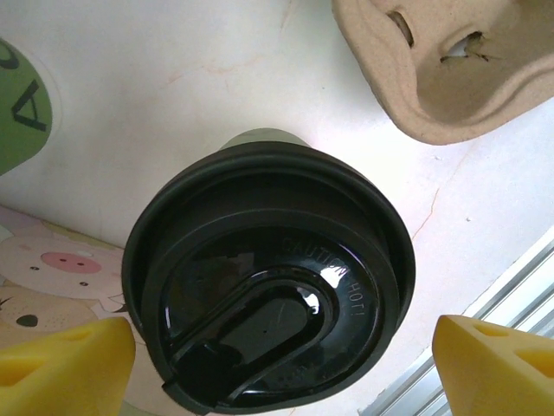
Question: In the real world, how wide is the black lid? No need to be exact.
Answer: ~8 cm.

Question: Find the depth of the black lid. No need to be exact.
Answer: ~9 cm.

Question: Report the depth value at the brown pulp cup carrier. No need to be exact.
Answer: ~16 cm.

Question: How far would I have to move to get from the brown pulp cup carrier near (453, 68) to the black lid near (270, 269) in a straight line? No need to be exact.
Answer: ~14 cm.

